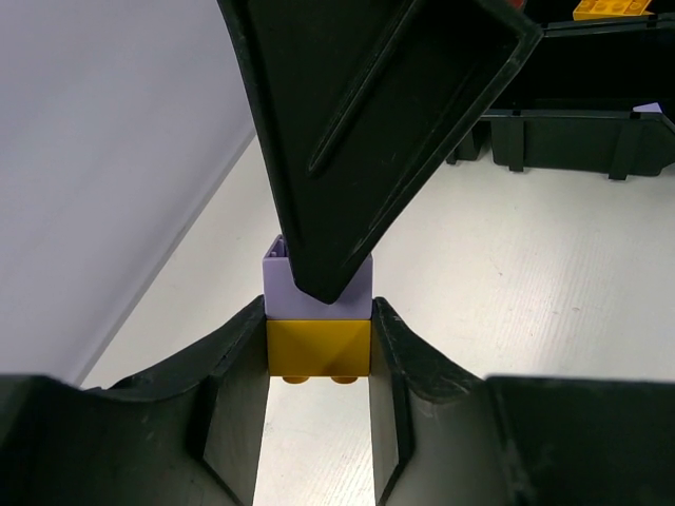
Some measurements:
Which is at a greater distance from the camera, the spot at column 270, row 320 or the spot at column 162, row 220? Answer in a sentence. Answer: The farther one is the spot at column 162, row 220.
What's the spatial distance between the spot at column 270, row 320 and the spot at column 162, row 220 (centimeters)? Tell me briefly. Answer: About 52.0 centimeters apart.
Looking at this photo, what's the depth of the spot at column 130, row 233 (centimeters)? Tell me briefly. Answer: Estimated at 55.0 centimeters.
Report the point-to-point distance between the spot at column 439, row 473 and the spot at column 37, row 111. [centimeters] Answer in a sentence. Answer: My estimate is 53.2 centimeters.
